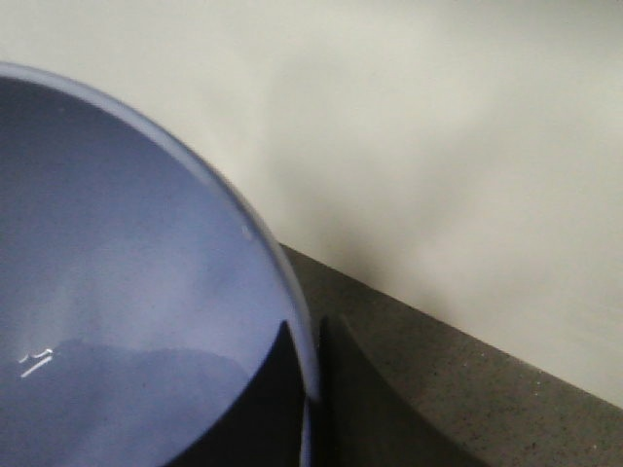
Operator: For the surface at column 355, row 255 and the surface at column 232, row 443, whose distance to the camera is larger?
A. the surface at column 232, row 443
B. the surface at column 355, row 255
Robot: B
Operator: The surface at column 227, row 76 and the surface at column 499, row 238: which is further from the camera?
A. the surface at column 499, row 238
B. the surface at column 227, row 76
Robot: B
Operator: What's the z-distance of the surface at column 307, row 172 from the camera?
A. 192 mm
B. 380 mm
Robot: B
Operator: Length of the straight line joining the surface at column 17, row 233 and the surface at column 499, row 238?
A. 269 mm
B. 429 mm
Robot: A
Operator: How far apart are the surface at column 261, row 292 and the surface at column 307, row 172 in real space, point to point?
A. 548 mm
B. 254 mm
C. 1181 mm
Robot: B
